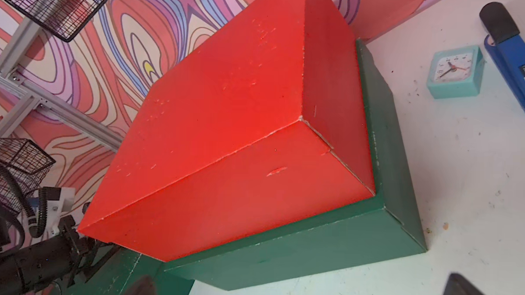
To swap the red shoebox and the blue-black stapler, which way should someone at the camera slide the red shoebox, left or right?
right

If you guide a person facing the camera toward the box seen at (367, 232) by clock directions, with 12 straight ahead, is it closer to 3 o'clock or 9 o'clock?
9 o'clock

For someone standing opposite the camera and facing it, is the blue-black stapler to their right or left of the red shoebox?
left

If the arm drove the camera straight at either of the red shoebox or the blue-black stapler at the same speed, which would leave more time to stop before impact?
the blue-black stapler

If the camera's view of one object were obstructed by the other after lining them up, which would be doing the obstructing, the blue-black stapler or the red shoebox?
the red shoebox

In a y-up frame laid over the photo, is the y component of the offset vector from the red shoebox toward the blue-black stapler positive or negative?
positive

